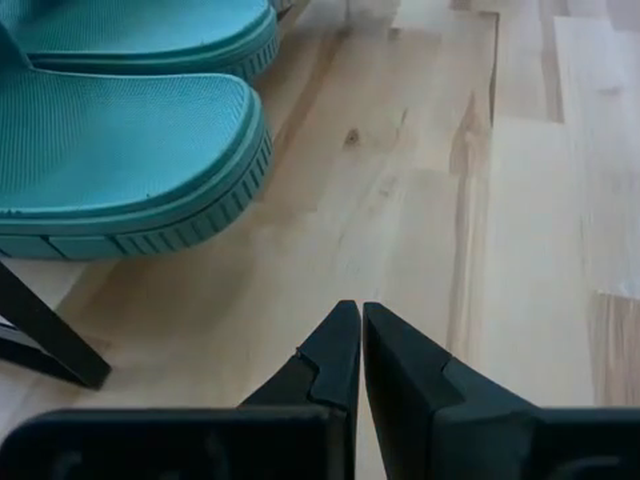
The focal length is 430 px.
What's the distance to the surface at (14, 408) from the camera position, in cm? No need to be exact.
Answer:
~16 centimeters
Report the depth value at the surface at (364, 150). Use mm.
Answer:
~231 millimeters
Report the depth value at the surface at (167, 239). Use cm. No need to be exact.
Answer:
~11 centimeters
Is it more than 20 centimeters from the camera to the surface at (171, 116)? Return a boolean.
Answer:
false
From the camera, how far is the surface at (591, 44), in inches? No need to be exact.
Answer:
~11 inches
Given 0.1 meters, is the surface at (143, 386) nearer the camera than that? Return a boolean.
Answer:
false
